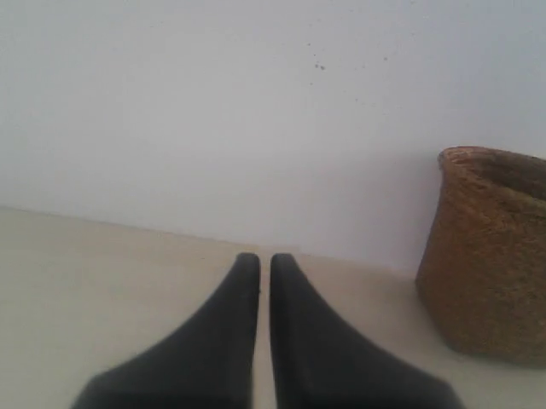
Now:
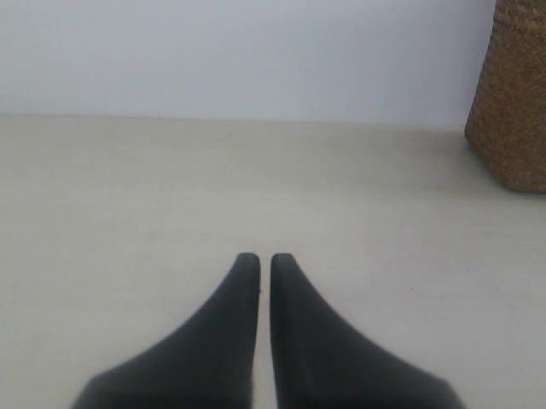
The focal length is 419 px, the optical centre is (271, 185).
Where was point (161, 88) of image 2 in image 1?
[144, 203]
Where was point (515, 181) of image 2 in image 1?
[456, 341]
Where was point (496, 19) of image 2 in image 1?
[441, 196]
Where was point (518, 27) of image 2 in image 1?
[459, 208]
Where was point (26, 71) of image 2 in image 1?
[18, 171]
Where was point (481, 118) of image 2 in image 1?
[429, 274]
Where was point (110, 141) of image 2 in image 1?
[85, 249]
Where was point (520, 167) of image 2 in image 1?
[460, 329]
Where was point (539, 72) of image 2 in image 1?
[475, 250]
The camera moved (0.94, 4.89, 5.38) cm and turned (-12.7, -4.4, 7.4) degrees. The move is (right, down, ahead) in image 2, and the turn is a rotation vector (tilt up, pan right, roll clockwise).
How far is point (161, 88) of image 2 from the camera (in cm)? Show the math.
Same point in image 1: (144, 203)
Lens distortion: small
Without the rotation = (144, 203) rotated by (12.7, 4.4, -7.4) degrees = (175, 124)
Shift in y = 124 − 88 = 36 px
Pixels from centre = 124 − 185 = -61 px
Depth = (focal length × move down − pixels from centre × move ahead) / shift = (419 × 4.89 − (-61) × 5.38) / 36 = (2048.91 − (-328.18)) / 36 = 2377.09 / 36 = 66.0 cm
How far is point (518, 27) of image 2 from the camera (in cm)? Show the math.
Same point in image 1: (459, 208)
Lens distortion: small
Without the rotation = (459, 208) rotated by (12.7, 4.4, -7.4) degrees = (499, 85)
Shift in y = 85 − 27 = 58 px
Pixels from centre = 85 − 185 = -100 px
Depth = (focal length × move down − pixels from centre × move ahead) / shift = (419 × 4.89 − (-100) × 5.38) / 58 = (2048.91 − (-538)) / 58 = 2586.91 / 58 = 44.6 cm
